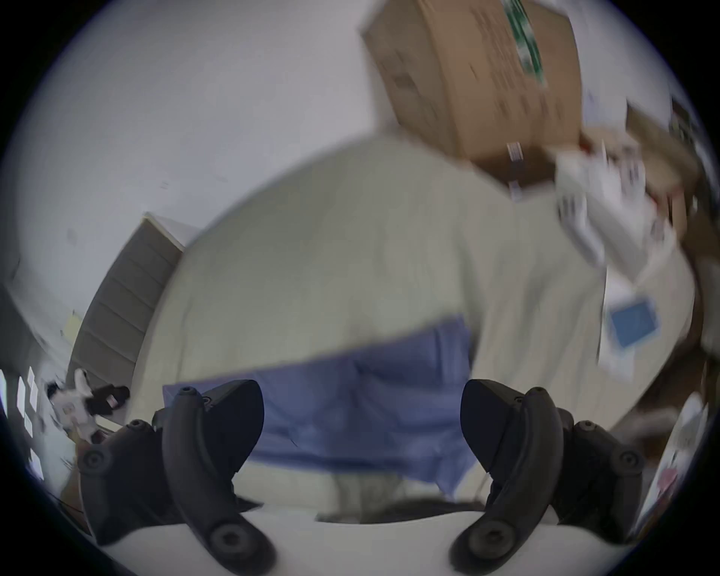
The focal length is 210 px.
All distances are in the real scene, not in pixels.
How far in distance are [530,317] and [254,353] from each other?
1.477ft

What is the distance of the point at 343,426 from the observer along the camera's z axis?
234mm

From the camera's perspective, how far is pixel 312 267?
420mm

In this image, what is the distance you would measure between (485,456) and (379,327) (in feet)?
0.82

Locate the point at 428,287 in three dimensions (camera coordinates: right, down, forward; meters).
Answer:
(0.101, -0.001, 0.306)

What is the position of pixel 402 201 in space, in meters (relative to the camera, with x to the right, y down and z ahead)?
(0.093, -0.190, 0.434)

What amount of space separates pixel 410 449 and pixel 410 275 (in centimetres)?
24.5

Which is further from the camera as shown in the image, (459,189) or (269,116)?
(269,116)

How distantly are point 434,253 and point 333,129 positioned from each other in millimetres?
875

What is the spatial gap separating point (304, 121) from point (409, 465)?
45.91 inches

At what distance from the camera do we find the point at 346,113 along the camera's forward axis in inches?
29.88

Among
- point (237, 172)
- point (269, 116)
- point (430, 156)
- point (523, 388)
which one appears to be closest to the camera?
point (523, 388)

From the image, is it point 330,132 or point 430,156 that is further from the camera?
point 330,132

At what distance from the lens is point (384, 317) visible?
1.005ft

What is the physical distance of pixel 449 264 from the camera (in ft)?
1.02

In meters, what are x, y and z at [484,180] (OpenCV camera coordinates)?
(0.279, -0.240, 0.383)

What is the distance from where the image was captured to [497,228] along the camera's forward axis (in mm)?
311

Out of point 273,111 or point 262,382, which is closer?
point 262,382

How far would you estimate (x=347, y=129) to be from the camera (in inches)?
32.37

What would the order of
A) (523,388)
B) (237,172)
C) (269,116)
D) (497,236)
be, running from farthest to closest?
(237,172), (269,116), (497,236), (523,388)

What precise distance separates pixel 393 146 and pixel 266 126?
2.029 ft

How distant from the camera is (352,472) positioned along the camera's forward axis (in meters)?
0.20

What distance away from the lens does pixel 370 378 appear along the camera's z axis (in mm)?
258
